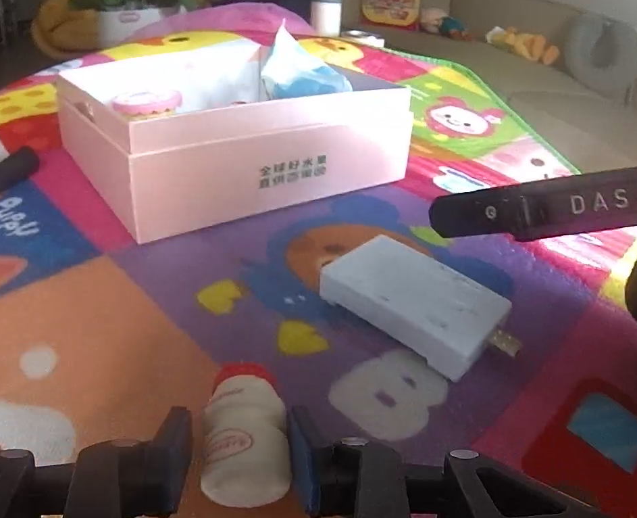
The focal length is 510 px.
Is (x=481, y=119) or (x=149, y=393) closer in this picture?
(x=149, y=393)

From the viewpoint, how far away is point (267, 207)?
0.972ft

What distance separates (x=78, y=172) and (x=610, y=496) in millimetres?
373

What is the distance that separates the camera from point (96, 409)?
0.165 metres

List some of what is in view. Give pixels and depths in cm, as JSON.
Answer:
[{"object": "open pink box", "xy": [234, 150], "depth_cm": 26.3}, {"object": "beige sofa", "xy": [590, 103], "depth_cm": 132.2}, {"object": "bright cartoon play mat", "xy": [111, 326], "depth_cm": 20.4}, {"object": "small white drink bottle", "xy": [242, 438], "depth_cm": 12.6}, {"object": "white adapter block", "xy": [412, 307], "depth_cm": 20.7}]

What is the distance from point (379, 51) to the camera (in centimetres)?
74.8

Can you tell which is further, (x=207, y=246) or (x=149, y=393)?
(x=207, y=246)

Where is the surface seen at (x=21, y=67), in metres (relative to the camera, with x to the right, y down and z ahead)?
(-2.068, -1.440, 3.011)

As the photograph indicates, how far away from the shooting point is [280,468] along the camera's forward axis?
124 mm

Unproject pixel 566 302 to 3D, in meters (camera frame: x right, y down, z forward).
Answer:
(0.136, 0.021, 0.252)

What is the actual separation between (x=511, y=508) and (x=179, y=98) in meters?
0.355

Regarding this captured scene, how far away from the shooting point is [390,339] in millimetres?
214

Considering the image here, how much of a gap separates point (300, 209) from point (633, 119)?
4.782 feet

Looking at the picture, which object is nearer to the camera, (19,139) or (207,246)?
(207,246)

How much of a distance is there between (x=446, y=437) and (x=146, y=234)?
7.07 inches

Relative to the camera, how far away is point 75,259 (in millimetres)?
244

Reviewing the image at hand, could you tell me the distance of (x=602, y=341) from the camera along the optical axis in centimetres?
22.5

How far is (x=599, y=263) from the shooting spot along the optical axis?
29.4 centimetres
